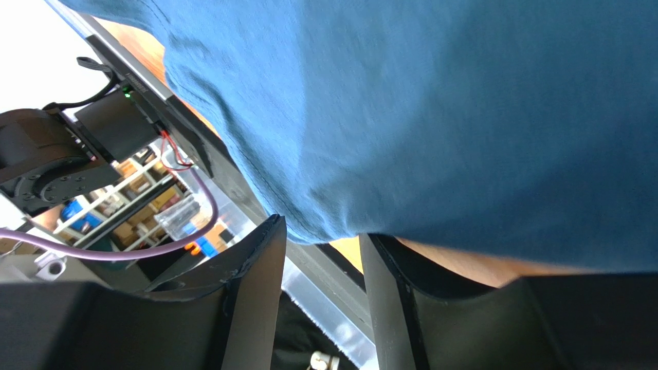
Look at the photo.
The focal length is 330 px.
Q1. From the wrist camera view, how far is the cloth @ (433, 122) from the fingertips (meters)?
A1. 0.080 m

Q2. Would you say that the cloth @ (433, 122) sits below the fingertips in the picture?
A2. no

